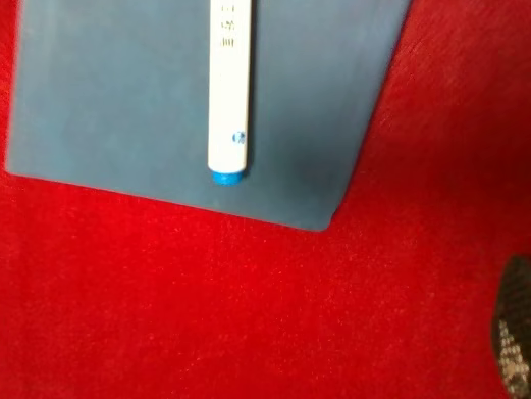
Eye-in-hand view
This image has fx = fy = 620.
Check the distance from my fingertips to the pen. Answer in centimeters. roughly 14.3 cm
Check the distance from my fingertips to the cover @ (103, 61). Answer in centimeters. roughly 16.1 cm
